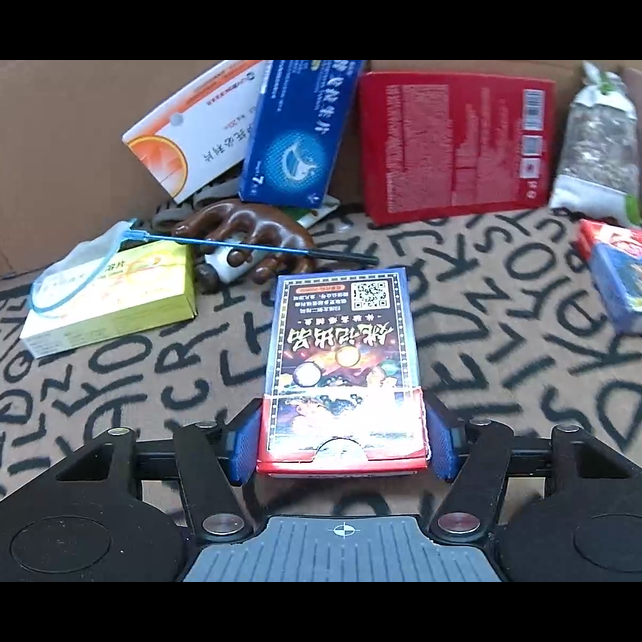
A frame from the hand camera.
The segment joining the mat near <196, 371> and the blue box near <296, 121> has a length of 6 in.
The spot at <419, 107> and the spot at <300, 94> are 3 in apart.
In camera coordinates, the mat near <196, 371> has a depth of 8 in.
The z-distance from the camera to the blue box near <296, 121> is 9 in.
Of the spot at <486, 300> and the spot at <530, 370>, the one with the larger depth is the spot at <486, 300>.
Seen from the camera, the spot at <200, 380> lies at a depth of 7 in.
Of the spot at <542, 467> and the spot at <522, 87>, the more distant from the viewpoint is the spot at <522, 87>.
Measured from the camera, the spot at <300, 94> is 8 in away.
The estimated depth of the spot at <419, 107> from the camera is 8 in.
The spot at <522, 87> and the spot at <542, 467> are 9 in apart.
